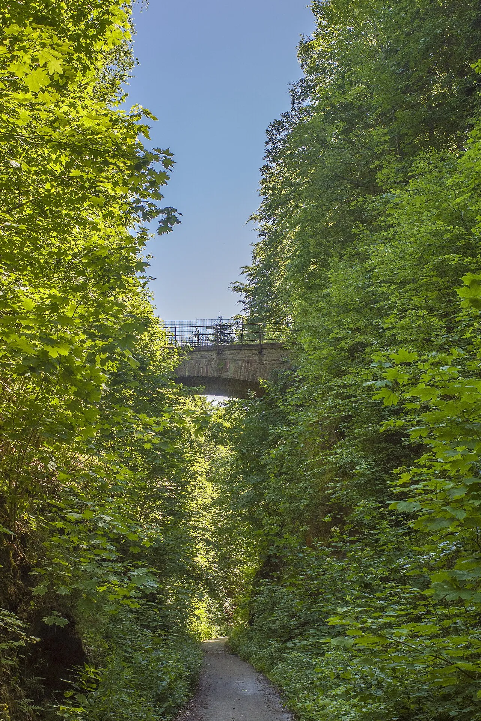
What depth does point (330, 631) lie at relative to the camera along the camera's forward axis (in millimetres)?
12839

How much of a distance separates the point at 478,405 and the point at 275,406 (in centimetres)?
1821

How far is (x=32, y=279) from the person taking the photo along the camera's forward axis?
562 cm

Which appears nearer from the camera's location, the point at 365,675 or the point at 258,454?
the point at 365,675

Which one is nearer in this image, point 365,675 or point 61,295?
point 61,295

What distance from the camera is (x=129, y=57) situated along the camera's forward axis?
48.4ft

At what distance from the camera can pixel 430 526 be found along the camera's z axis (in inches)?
148

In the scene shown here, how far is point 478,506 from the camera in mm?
3704

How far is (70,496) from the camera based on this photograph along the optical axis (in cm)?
637

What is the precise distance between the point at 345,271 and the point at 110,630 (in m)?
10.1

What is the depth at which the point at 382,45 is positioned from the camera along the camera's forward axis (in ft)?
61.2

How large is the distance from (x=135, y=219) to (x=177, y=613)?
15.0 metres

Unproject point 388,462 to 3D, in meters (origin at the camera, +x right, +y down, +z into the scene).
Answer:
(3.11, 2.18, 13.03)

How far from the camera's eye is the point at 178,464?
40.3ft

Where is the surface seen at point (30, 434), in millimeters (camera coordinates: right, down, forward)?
(-2018, 715, 5824)

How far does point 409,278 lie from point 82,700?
900 centimetres

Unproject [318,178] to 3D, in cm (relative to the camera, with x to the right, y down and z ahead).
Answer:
(233, -542, 1932)

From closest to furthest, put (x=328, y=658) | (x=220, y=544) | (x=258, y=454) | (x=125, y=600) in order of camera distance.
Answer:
(x=125, y=600)
(x=328, y=658)
(x=258, y=454)
(x=220, y=544)

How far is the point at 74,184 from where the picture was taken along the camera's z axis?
6.40 meters

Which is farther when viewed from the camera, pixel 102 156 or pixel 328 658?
pixel 328 658

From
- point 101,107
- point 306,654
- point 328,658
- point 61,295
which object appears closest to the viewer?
point 61,295

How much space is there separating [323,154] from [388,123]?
82.5 inches

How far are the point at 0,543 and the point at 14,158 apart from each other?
4.24 m
